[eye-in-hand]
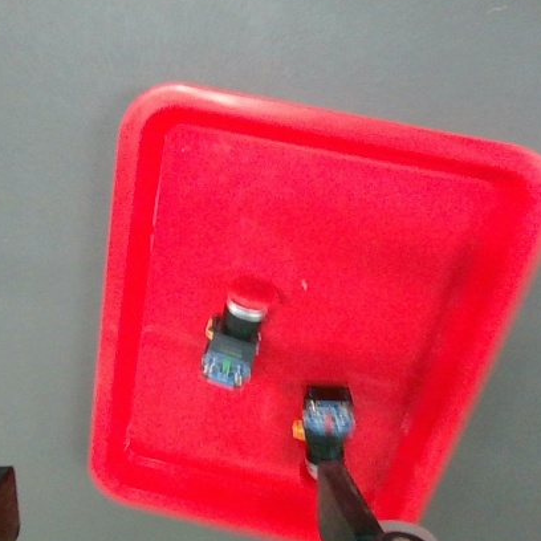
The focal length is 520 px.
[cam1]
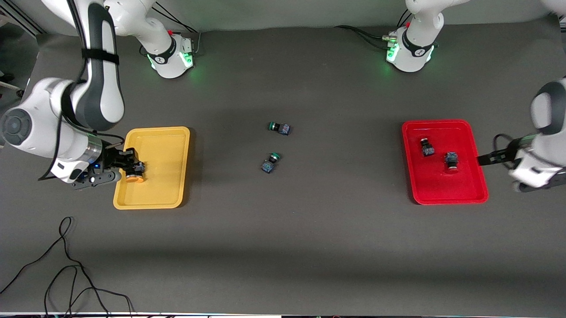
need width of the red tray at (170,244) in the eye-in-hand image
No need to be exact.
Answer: 0.27 m.
